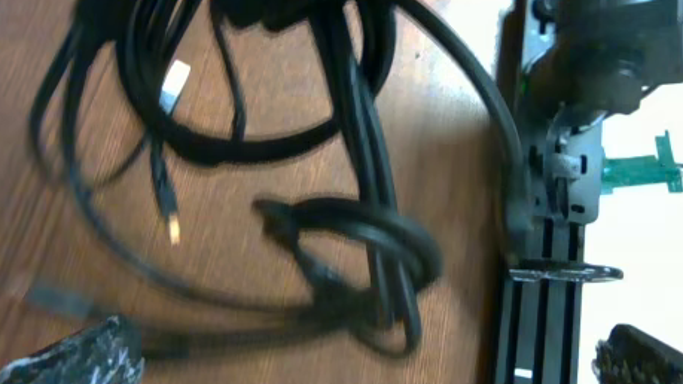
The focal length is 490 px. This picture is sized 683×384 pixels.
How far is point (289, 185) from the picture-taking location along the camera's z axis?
37.6 centimetres

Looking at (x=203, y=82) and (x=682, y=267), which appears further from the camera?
(x=682, y=267)

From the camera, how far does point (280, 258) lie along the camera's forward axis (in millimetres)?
364

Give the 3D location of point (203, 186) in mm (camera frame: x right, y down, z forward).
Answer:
(-103, -4, 374)

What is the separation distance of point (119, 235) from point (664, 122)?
1.483m

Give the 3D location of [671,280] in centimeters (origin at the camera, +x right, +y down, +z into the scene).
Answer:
(89.5, 24.1, 124.1)

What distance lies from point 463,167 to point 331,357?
17.7 centimetres

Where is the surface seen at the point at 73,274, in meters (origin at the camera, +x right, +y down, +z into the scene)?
(-0.189, 0.058, 0.358)

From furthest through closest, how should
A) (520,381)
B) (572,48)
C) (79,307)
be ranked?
(79,307) → (520,381) → (572,48)

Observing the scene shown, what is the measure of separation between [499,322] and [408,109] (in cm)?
17.9

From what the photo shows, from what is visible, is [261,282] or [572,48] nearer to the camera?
[572,48]

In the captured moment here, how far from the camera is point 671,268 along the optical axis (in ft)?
4.098

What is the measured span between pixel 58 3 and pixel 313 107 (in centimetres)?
22.3

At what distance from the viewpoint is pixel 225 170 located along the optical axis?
1.237 ft

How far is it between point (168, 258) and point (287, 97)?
0.151 meters

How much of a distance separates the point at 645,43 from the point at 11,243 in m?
0.429

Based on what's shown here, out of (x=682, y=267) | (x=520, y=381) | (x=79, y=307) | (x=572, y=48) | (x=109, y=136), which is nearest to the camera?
(x=572, y=48)

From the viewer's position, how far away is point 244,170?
1.238 feet

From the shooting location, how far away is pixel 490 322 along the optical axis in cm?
35.8

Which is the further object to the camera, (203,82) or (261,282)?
(203,82)

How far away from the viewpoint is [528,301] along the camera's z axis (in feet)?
1.123

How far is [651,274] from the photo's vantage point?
124.4cm

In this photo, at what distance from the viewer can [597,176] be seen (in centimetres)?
35.4
